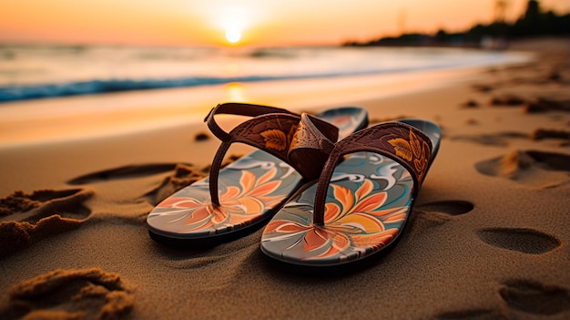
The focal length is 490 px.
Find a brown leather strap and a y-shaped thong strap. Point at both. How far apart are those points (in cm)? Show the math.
Brown leather strap: pixel (259, 135), depth ≈ 39.9 cm
Y-shaped thong strap: pixel (380, 143), depth ≈ 33.5 cm
Gap in the image plane ≈ 8.7 cm
Depth gap = 39.9 - 33.5 = 6.4 cm
Total distance = √(gap in the image plane² + depth gap²) = √(8.7² + 6.4²) = 10.8 cm
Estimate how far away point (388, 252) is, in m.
0.319
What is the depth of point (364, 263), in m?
0.303
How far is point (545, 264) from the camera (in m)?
0.299
